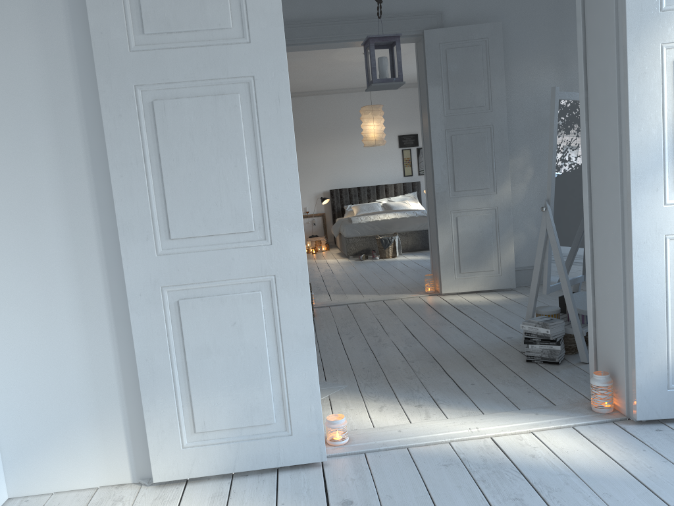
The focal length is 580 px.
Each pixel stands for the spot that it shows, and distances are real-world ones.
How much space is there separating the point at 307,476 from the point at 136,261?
1.02 meters

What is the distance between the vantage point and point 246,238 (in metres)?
2.15

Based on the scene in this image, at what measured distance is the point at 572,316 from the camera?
10.5 feet

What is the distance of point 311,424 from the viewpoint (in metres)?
2.25

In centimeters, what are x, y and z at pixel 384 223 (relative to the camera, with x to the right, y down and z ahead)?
(70, -61, 873)

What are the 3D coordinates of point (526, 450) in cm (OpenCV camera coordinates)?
(73, 72, 226)

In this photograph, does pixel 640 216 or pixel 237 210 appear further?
pixel 640 216

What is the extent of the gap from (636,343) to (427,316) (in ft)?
7.67

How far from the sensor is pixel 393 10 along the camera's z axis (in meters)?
5.09

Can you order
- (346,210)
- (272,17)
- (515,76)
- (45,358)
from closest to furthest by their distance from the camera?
1. (272,17)
2. (45,358)
3. (515,76)
4. (346,210)

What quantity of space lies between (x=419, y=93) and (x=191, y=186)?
383cm

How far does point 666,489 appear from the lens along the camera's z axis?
6.23 feet

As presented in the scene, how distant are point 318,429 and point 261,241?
0.76 meters

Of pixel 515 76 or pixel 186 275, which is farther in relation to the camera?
pixel 515 76

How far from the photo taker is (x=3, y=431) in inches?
87.6

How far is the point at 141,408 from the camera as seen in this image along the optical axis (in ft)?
7.41

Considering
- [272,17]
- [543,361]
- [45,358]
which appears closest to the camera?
[272,17]

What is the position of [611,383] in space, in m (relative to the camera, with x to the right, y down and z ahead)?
(1.16, 0.51, 2.48)

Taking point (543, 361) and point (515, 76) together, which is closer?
point (543, 361)

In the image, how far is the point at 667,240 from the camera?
2271mm

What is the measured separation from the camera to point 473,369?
10.6 feet

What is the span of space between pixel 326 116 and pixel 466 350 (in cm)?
777

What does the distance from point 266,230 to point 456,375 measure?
1.55 meters
